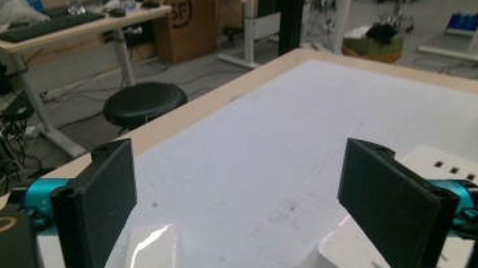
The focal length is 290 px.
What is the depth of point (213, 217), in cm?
30.3
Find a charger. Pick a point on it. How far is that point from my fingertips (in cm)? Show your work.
Where the fingertips would meet: pixel (237, 172), depth ≈ 11.4 cm
Charger: pixel (153, 258), depth ≈ 23.9 cm
Forward = object depth − fingertip depth = 23.9 − 11.4 = 12.5 cm
Right of the fingertips ≈ -5.9 cm
Down from the fingertips ≈ 8.0 cm
Total distance = √(forward² + right² + down²) = √(12.5² + (-5.9)² + 8.0²) = 16.0 cm
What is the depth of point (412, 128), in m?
0.411
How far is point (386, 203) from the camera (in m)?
0.081
